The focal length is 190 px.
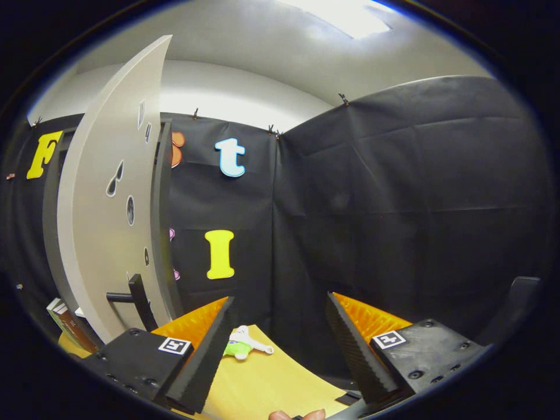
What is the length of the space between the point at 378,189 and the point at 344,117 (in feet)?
1.783

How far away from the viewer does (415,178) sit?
62.0 cm

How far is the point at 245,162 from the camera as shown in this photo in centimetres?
131.4

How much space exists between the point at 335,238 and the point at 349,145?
0.562 meters

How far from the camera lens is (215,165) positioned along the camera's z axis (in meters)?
1.172

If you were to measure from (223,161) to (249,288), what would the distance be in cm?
98.7

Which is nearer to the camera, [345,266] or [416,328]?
[416,328]

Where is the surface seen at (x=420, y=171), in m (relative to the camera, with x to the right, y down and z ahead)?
(0.559, -0.185, 0.602)

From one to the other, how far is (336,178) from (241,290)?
980 mm

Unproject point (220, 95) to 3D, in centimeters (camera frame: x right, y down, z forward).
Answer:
(-51.5, -115.4, 133.7)

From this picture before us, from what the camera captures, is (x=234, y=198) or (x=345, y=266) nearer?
(x=345, y=266)

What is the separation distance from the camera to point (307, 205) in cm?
114.7

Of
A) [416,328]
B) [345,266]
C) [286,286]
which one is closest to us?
[416,328]

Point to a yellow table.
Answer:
(263, 385)

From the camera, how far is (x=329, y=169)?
40.13 inches

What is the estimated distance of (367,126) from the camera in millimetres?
811

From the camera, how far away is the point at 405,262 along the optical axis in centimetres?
61.4

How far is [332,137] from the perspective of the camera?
3.344 feet
